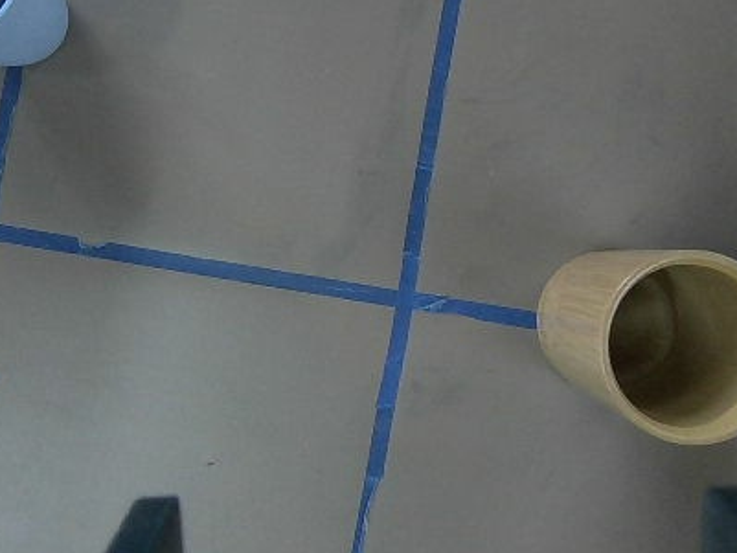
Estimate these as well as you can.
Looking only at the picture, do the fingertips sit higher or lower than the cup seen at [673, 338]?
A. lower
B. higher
A. lower
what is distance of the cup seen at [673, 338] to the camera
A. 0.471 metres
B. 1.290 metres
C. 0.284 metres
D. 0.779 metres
A. 0.471 metres
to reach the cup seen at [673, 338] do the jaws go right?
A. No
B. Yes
B. Yes
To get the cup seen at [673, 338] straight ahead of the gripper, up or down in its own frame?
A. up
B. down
B. down
